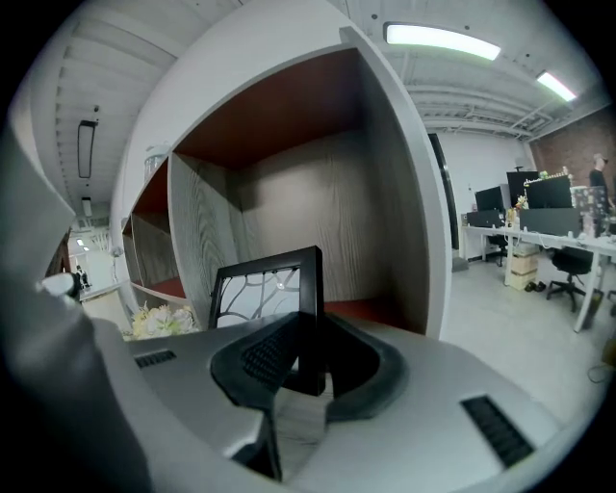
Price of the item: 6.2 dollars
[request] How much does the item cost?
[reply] The item costs 6.2 dollars.
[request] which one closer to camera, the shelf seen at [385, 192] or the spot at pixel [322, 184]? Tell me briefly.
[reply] I'd say the shelf seen at [385, 192].
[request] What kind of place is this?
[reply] An office
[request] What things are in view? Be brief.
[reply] Shelves, black frame, flowers, desks, monitors, office chair, ceiling lights, person
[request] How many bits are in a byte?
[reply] Eight bits
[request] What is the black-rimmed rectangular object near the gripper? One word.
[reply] Frame
